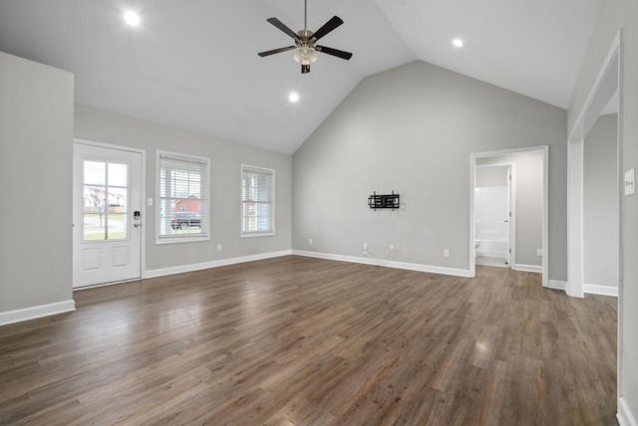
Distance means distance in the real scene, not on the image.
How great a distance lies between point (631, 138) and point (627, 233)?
0.49m

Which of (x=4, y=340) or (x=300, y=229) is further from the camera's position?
(x=300, y=229)

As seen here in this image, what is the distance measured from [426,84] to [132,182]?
5.54 m

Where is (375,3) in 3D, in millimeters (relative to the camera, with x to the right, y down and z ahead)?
(810, -3016, 4137)

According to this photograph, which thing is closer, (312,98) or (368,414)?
(368,414)

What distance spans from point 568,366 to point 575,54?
9.40ft

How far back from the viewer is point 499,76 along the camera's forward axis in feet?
14.0

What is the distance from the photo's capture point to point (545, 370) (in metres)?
2.06

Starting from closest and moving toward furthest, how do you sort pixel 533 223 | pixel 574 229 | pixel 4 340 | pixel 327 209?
pixel 4 340 < pixel 574 229 < pixel 533 223 < pixel 327 209

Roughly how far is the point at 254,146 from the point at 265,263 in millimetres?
2698

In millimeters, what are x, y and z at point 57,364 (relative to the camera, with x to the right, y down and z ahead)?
(-1945, 1130, 2139)

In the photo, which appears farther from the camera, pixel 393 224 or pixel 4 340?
pixel 393 224

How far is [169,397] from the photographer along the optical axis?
1746 millimetres

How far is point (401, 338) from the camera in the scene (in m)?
2.57

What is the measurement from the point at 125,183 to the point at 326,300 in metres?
3.76

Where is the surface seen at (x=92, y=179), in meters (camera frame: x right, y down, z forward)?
(-3.40, -0.50, 4.31)

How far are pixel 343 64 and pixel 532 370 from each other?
559 centimetres

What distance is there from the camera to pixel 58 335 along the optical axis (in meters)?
2.64

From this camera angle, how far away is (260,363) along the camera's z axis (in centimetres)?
215

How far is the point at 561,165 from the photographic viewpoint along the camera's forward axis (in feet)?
13.9

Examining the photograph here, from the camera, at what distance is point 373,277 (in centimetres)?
499

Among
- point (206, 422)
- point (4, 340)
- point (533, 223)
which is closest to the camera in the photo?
point (206, 422)

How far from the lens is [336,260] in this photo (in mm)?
6730
